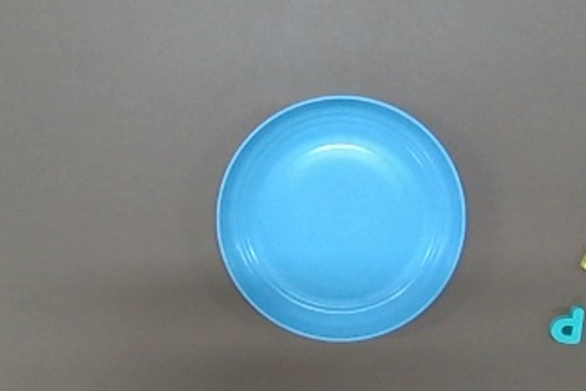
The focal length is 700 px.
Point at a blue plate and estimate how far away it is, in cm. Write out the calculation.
Location: (342, 198)
Edges: (217, 219), (465, 219)
Span in pixels = 465 - 217 = 248 px
Real span ≈ 19.6 cm
Distance = focal length * real span / span in pixels = 700 * 19.6 / 248 = 55.3 cm
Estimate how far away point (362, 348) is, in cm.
59.5
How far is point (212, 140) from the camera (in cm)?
57.4
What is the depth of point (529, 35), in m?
0.561
